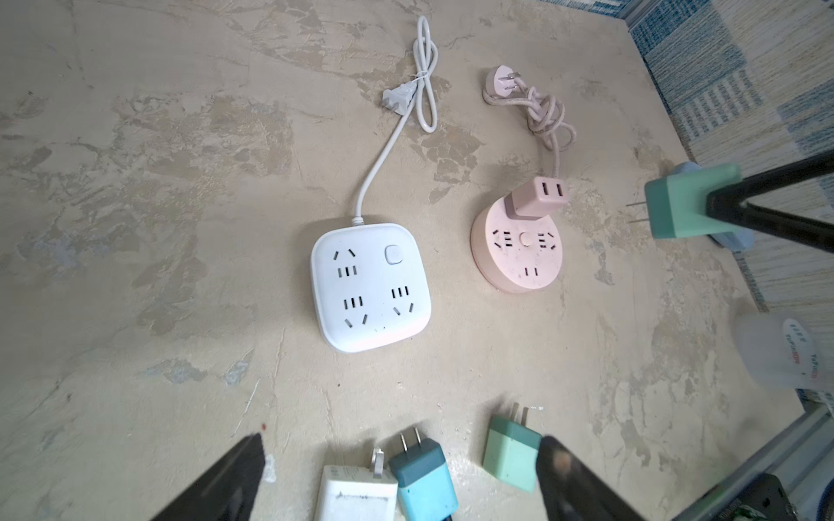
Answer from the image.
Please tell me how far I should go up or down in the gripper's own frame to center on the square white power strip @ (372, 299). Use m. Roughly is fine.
It's 0.06 m down.
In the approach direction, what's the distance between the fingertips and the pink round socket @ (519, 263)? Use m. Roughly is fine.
Approx. 0.21 m.
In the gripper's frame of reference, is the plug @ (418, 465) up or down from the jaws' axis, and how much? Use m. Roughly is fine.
The up/down move of the end effector in its own frame that lines it up with the plug @ (418, 465) is 0.15 m down.
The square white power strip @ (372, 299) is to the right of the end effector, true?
No.
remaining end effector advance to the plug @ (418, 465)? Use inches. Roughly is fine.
Estimated 3 in.
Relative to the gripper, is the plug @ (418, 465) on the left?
No.
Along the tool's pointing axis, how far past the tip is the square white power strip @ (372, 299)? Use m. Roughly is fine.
I'd say 0.14 m.
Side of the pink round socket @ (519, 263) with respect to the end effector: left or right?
Right, judging by the image.
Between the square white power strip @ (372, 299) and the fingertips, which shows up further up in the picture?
The square white power strip @ (372, 299) is further up in the picture.
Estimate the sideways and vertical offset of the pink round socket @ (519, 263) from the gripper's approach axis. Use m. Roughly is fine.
It's 0.13 m right and 0.06 m down in the gripper's frame.
